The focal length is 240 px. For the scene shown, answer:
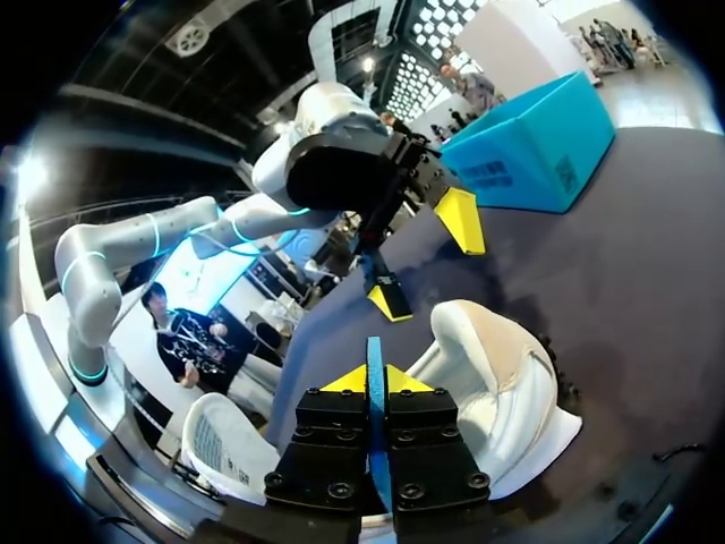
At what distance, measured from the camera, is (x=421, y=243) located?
55.1 centimetres

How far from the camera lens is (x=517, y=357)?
0.257 feet

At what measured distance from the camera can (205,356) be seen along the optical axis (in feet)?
4.052

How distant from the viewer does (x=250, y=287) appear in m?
3.711

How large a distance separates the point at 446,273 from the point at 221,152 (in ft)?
21.632

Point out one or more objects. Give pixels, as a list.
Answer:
- blue insole [372, 355]

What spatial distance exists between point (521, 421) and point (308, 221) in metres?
0.402

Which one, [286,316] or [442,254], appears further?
[286,316]

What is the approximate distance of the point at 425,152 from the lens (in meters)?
0.156

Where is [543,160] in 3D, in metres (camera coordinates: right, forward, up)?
(0.202, 0.215, 0.146)

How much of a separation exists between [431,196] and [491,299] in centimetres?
16.4

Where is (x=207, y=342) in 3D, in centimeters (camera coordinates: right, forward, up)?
(-118.0, 130.0, -44.2)

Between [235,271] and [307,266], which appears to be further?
[307,266]

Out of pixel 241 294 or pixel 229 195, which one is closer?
pixel 241 294

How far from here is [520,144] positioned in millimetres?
224

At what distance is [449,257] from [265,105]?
669.9cm

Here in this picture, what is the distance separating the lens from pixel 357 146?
18.1cm

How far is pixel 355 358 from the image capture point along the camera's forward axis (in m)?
0.380
